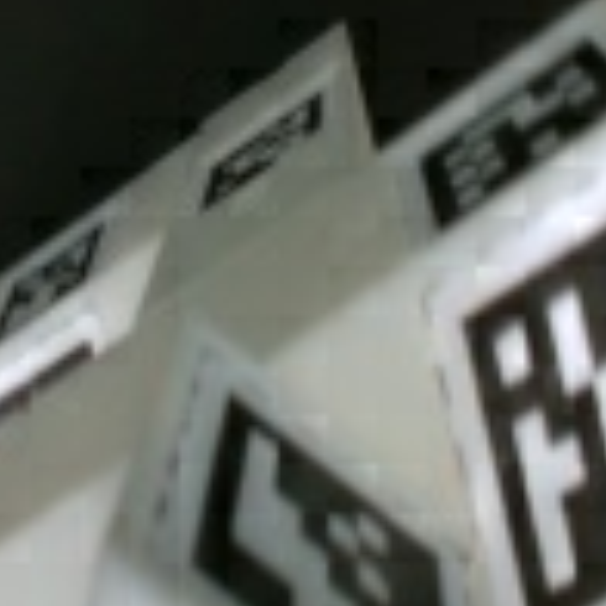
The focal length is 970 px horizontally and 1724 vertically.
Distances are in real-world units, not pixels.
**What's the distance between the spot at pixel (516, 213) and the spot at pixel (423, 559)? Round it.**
2 cm

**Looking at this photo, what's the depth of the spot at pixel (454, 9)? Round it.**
18 cm

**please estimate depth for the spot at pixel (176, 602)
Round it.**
7 cm

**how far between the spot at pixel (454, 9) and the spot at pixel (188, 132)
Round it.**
5 cm

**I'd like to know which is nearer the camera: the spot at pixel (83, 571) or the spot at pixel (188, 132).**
The spot at pixel (83, 571)

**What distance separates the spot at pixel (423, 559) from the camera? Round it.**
9 cm

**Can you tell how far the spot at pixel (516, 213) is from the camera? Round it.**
10 cm

